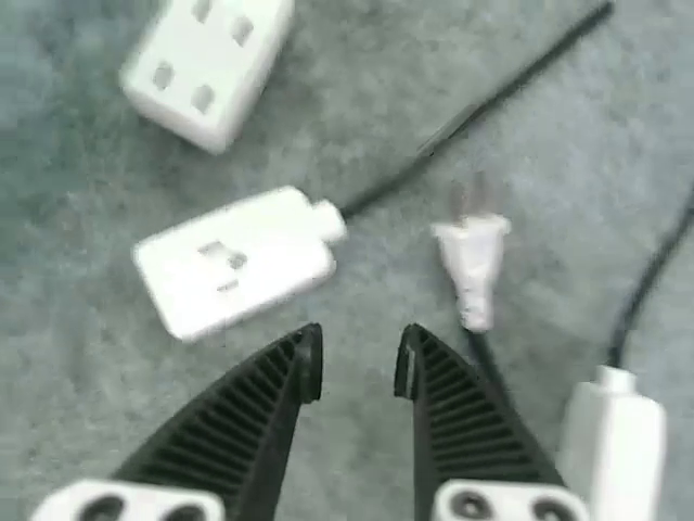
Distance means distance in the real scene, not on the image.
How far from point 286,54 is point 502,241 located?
0.315 ft

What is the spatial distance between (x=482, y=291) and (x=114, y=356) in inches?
4.70

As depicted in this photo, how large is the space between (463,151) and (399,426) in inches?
3.88

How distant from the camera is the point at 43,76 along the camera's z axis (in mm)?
144

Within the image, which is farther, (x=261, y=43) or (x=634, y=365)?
(x=634, y=365)

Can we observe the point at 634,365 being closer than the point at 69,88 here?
No

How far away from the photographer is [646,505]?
160mm

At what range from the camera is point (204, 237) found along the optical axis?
136 millimetres

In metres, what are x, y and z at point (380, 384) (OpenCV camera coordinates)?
(0.008, 0.043, 0.169)

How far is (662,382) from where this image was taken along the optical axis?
0.630 ft

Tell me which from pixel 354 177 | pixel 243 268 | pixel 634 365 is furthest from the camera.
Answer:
pixel 634 365

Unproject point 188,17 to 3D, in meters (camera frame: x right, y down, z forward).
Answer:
(-0.046, -0.067, 0.134)

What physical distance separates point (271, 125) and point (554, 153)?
10.0 centimetres

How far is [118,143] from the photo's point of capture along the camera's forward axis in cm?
14.8

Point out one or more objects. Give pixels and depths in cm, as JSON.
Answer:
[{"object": "two-prong plug", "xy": [472, 255], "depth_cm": 16.1}, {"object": "socket", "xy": [233, 262], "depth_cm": 13.8}]

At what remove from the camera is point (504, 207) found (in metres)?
0.175

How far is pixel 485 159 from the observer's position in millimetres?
172

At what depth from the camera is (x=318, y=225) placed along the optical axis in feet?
0.473
